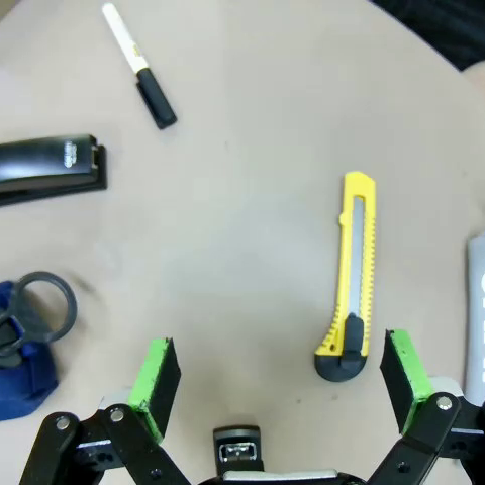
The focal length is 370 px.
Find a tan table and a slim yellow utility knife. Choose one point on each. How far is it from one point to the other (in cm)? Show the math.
Tan table: at (238, 202), depth: about 25.2 cm
Slim yellow utility knife: at (354, 267), depth: about 25.2 cm
Difference in the image plane: about 9.2 cm
Depth difference = 25.2 - 25.2 = 0.0 cm
Distance = sqrt(difference in the image plane^2 + depth difference^2) = sqrt(9.2^2 + 0.0^2) = 9.2 cm
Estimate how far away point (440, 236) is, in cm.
26.8
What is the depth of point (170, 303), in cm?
23.9
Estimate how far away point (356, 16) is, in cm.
28.3
